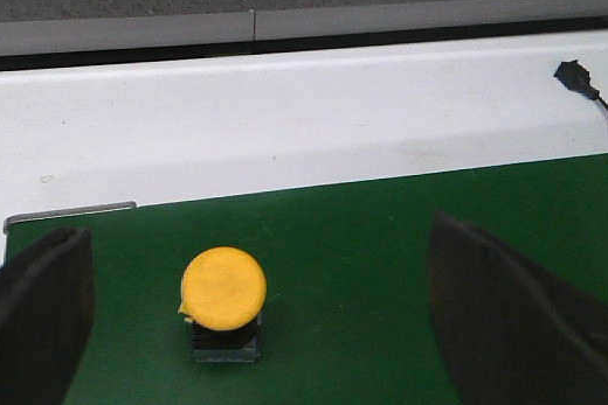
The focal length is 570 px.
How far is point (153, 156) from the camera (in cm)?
46.5
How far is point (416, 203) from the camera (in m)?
0.372
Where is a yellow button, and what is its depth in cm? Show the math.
Location: (225, 286)
Opposite edges: (181, 285), (265, 292)
Span in the image = sqrt((265 - 181)^2 + (292 - 285)^2) = 84 px
Physical span: about 3.8 cm
Distance = focal length * physical span / span in the image = 570 * 3.8 / 84 = 25.8 cm
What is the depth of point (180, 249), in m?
0.346
